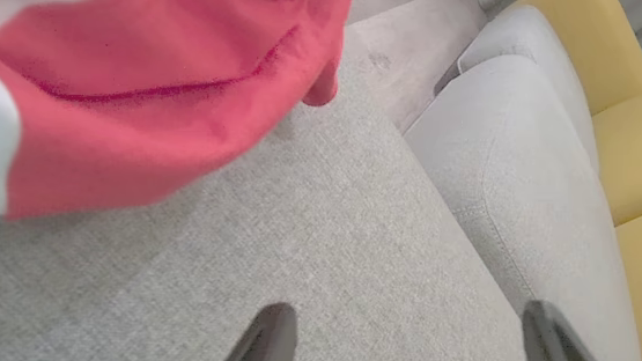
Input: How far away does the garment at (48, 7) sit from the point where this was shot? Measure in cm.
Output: About 11.7 cm.
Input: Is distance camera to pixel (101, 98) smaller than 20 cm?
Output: yes
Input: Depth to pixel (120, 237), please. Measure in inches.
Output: Approximately 6.5 in.
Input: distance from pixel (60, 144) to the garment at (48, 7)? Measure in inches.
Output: approx 1.0 in
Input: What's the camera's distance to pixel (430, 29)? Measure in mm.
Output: 2205 mm, roughly.
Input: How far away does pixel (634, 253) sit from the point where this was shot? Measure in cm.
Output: About 138.4 cm.
